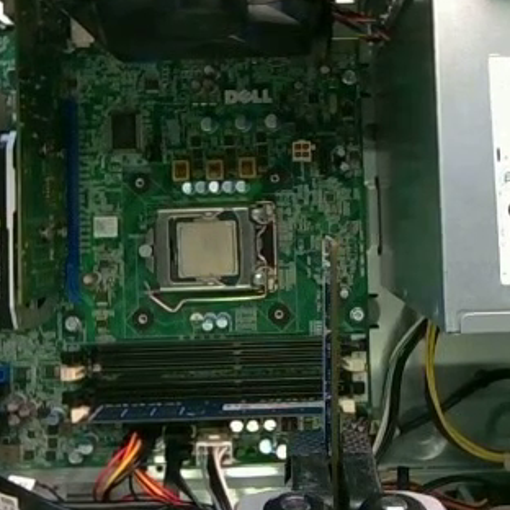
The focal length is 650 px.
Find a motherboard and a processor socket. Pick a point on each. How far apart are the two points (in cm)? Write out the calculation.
Motherboard: pixel (147, 226), depth ≈ 35.8 cm
Processor socket: pixel (219, 247), depth ≈ 35.4 cm
Difference in the image plane ≈ 4.2 cm
Depth difference = 35.8 - 35.4 = 0.4 cm
Distance = √(difference in the image plane² + depth difference²) = √(4.2² + 0.4²) = 4.2 cm
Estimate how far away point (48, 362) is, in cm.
35.3
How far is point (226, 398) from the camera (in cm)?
34.8
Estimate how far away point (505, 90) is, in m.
0.222
